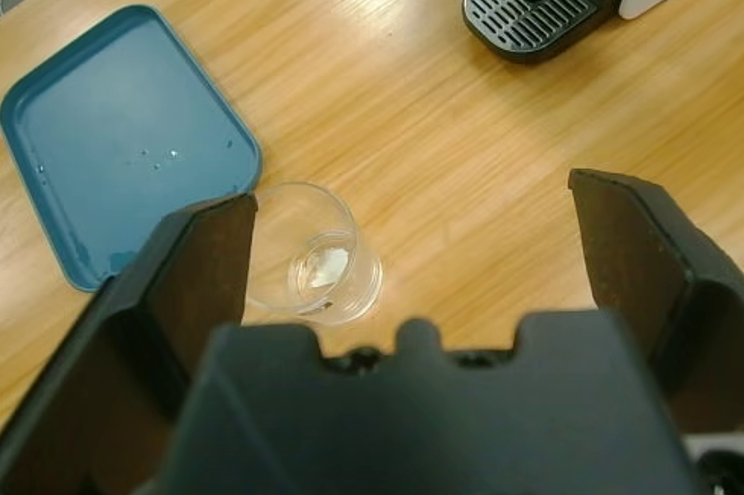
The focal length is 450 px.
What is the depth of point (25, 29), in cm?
43.5
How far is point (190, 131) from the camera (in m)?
0.367
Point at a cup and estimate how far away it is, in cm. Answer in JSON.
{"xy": [315, 272], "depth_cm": 31.6}
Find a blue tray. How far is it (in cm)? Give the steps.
Location: (122, 135)
Endpoints: (30, 199), (210, 82)
Span in pixels = √((210 − 30)² + (199 − 82)²) = 215 px
True span ≈ 17.0 cm
Depth = focal length × true span ÷ span in pixels = 450 × 17.0 ÷ 215 = 35.6 cm
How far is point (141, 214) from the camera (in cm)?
35.0
